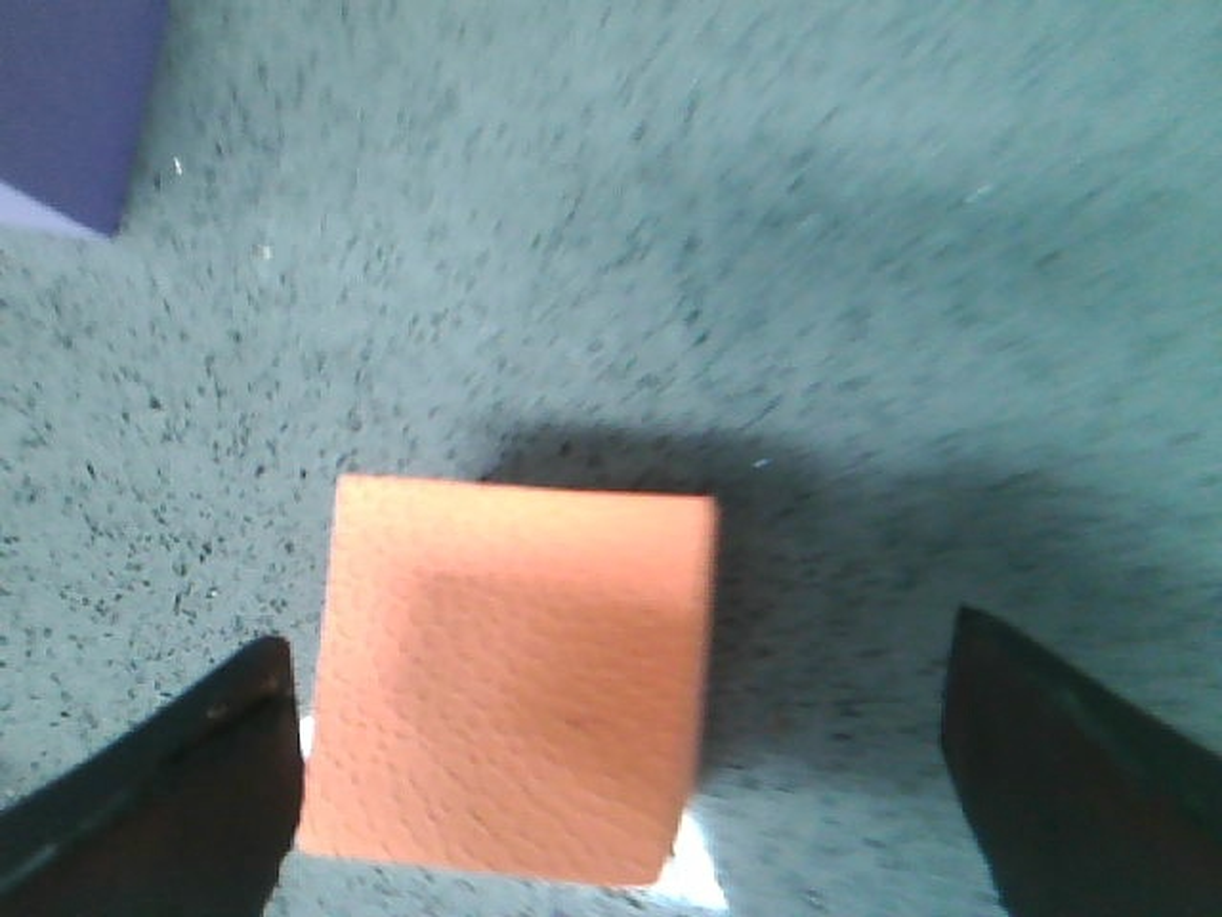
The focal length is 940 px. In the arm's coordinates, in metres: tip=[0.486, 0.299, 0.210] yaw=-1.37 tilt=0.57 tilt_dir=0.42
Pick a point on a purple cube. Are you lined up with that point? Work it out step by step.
Purple cube: pixel (67, 107)
Where the gripper would land: (652, 682)
Error right in the image ≈ -0.122 m
Error up in the image ≈ 0.119 m
Image right, in the arm's axes = (cos(yaw), sin(yaw)) = (cos(-1.37), sin(-1.37)) = (0.199, -0.980)
Image up, in the arm's axes = (-sin(yaw), cos(yaw)) = (0.980, 0.199)
Move = error right · image right + error up · image up = -0.122 · (0.199, -0.980) + 0.119 · (0.980, 0.199) = (0.092, 0.143) m
Target = tip + move = (0.486, 0.299) + (0.092, 0.143) = (0.578, 0.442) m
Length of the move = √(0.092² + 0.143²) = 0.170 m
Lined up (within 0.02 m)? 0.170 ≥ 0.02, so no
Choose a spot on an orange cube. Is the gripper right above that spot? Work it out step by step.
Orange cube: pixel (506, 677)
Where the gripper would land: (652, 682)
Error right in the image ≈ -0.021 m
Error up in the image ≈ 0.001 m
Image right, in the arm's axes = (cos(yaw), sin(yaw)) = (cos(-1.37), sin(-1.37)) = (0.199, -0.980)
Image up, in the arm's axes = (-sin(yaw), cos(yaw)) = (0.980, 0.199)
Move = error right · image right + error up · image up = -0.021 · (0.199, -0.980) + 0.001 · (0.980, 0.199) = (-0.003, 0.021) m
Target = tip + move = (0.486, 0.299) + (-0.003, 0.021) = (0.483, 0.320) m
Length of the move = √((-0.003)² + 0.021²) = 0.021 m
Lined up (within 0.02 m)? 0.021 ≥ 0.02, so no
